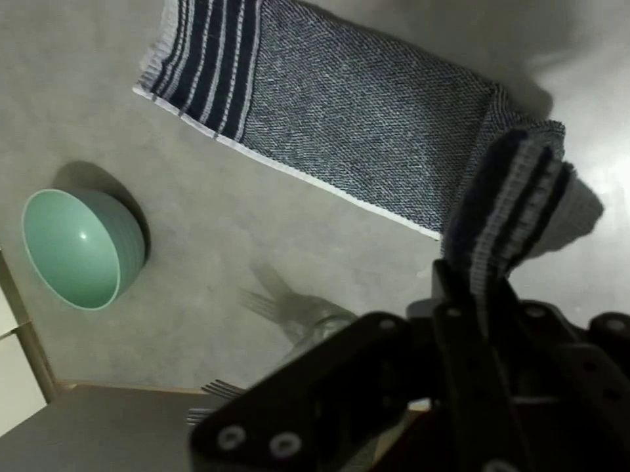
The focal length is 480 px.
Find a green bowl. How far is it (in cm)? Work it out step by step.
Location: (81, 250)
Edges: (37, 191), (125, 290)
Size in the image = √((125 - 37)² + (290 - 191)²) = 132 px
True size ≈ 15.9 cm
Distance from the camera = focal length · true size / size in the image = 480 · 15.9 / 132 = 57.8 cm
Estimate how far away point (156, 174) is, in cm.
56.4
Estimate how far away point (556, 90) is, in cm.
37.7
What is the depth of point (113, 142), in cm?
57.0
